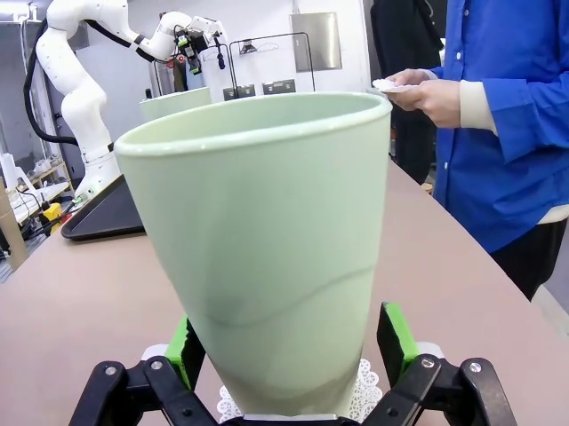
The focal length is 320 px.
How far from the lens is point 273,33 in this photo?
3658 mm

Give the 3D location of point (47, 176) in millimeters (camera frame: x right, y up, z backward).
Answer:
(-2556, 484, -2728)

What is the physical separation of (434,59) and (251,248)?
231.5 centimetres

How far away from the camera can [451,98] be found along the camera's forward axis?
1.251ft

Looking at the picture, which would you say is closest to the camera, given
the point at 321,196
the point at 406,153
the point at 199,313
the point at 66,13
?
the point at 321,196

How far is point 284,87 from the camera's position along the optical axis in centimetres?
394.1

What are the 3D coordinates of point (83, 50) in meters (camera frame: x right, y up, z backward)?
(-2.869, 2.400, -3.398)

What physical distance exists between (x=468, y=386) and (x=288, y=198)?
0.077 m

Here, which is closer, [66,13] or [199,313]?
[199,313]

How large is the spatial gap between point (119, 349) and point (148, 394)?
161 mm

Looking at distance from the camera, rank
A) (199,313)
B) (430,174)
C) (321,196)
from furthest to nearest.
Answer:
1. (430,174)
2. (199,313)
3. (321,196)

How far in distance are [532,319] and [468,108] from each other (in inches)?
11.80

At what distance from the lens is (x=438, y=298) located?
8.71 inches

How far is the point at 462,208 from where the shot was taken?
1.665ft

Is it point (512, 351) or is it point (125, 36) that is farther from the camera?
point (125, 36)

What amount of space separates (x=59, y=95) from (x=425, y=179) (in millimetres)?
5260

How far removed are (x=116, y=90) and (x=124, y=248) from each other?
4.354m

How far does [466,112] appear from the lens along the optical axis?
0.372 m

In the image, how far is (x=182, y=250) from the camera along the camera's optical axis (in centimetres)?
7.2

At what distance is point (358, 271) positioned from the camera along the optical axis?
0.082 m

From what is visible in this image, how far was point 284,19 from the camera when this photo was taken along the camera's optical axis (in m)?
3.592

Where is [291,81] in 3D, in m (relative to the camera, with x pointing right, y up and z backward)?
(0.033, 1.820, -3.909)

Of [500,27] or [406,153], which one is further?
[406,153]
